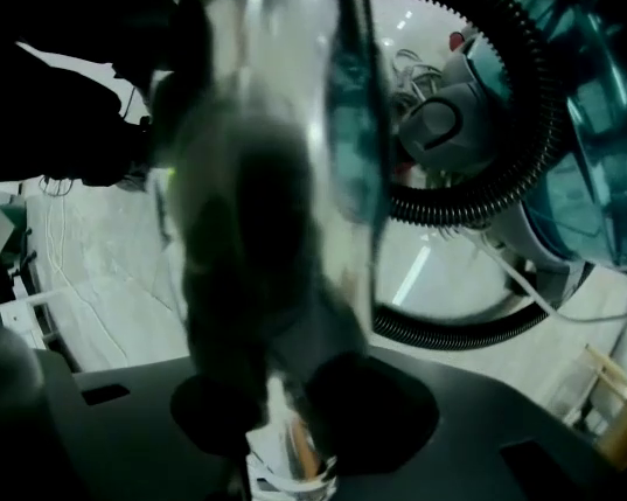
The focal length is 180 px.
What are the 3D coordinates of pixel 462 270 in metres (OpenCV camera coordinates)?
(0.217, 0.027, 0.216)

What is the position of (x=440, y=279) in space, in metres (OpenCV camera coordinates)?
(0.179, 0.040, 0.220)

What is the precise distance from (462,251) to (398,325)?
139 mm

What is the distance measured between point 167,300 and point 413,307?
41.5cm

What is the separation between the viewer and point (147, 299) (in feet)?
0.88

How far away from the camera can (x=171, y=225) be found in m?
0.24

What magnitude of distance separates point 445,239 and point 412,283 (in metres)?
0.07

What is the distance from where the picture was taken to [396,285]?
0.742 feet

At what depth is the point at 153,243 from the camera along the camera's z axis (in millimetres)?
254

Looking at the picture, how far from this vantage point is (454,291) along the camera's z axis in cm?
21.9

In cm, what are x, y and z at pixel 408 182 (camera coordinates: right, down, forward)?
(12.4, -8.8, 21.1)

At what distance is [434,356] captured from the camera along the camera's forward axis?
0.756ft

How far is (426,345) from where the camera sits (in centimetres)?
21.3

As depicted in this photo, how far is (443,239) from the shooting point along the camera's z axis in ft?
0.71

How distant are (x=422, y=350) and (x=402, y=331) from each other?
66mm

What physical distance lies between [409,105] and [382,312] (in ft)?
0.92

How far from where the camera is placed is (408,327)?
0.22m
